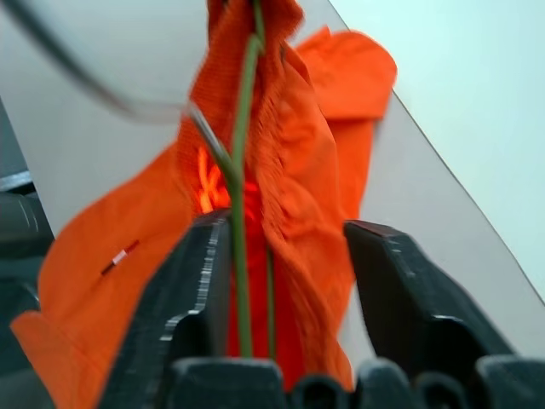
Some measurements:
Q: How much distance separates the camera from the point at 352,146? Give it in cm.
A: I'd say 29.6 cm.
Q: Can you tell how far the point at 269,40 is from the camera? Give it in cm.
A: The point at 269,40 sits about 13.0 cm away.
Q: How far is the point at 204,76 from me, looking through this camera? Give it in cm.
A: The point at 204,76 sits about 12.6 cm away.
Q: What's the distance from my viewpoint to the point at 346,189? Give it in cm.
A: That's 28.2 cm.
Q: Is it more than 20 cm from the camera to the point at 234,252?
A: Nope
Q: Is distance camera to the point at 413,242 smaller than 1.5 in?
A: Nope
